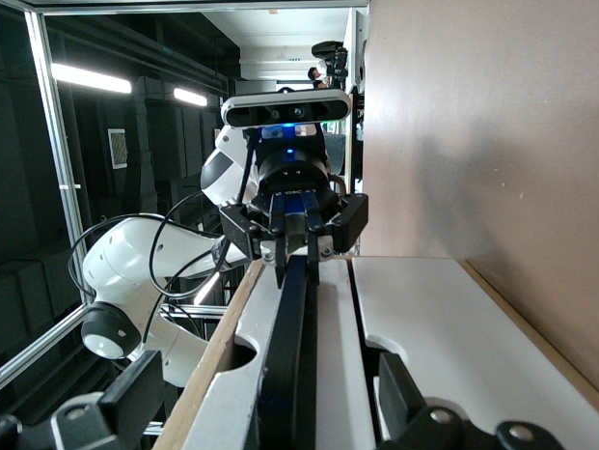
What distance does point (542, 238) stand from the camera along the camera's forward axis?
0.780ft

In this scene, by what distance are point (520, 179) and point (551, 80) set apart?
67 millimetres

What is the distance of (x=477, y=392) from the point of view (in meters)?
0.179

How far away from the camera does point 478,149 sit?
1.111 ft

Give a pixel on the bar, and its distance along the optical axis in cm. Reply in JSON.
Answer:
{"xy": [288, 330], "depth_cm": 17.6}

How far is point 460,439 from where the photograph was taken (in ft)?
0.323

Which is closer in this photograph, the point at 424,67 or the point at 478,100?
the point at 478,100

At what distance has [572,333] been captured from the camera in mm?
208

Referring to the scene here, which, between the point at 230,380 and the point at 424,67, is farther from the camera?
the point at 424,67

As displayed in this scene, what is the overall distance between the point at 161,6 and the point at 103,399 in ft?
4.688

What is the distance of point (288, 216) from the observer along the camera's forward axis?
0.311 m

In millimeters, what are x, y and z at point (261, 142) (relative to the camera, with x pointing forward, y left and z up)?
(363, 37, 80)

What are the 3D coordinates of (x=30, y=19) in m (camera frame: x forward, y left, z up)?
(1.269, 0.925, 0.705)

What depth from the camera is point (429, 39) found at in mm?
501

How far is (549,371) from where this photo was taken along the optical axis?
19.4 cm

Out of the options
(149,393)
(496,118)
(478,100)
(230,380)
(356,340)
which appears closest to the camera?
(149,393)

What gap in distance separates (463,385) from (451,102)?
324mm

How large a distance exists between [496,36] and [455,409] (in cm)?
28.9
